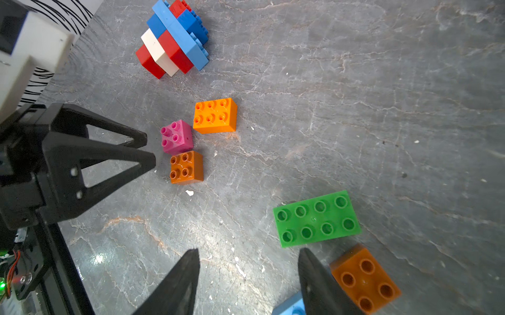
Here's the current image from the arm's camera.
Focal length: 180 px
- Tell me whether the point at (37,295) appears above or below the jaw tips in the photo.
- Below.
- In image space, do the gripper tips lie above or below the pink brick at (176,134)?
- Below.
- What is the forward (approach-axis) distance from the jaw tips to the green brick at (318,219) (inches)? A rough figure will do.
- 2 in.
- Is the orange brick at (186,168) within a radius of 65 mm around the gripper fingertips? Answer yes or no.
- No.
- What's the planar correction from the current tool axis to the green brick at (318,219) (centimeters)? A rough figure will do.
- Right 6 cm and down 2 cm.
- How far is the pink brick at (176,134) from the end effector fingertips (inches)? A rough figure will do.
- 6 in.
